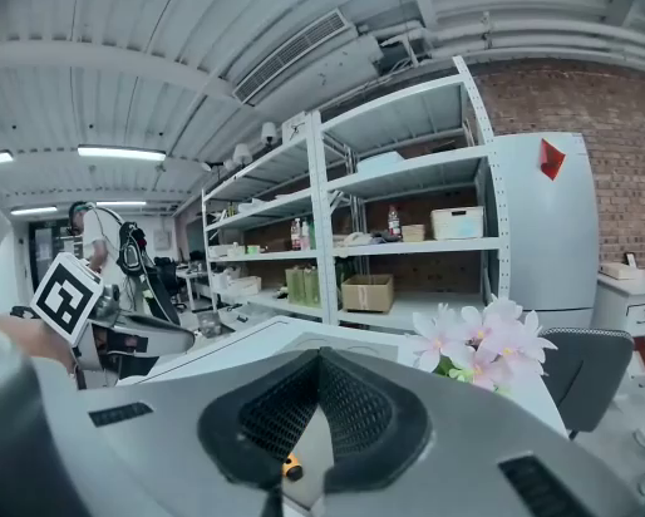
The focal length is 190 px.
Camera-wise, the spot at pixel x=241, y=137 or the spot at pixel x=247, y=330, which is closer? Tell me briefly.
The nearer one is the spot at pixel x=247, y=330.
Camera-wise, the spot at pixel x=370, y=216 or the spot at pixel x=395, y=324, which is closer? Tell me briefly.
The nearer one is the spot at pixel x=395, y=324.
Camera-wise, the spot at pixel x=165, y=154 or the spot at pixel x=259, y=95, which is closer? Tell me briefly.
The nearer one is the spot at pixel x=259, y=95.
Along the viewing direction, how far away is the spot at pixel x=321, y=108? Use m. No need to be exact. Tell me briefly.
1.7 m or so.
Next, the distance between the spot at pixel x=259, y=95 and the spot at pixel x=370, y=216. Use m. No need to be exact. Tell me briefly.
The distance is about 1.7 m.
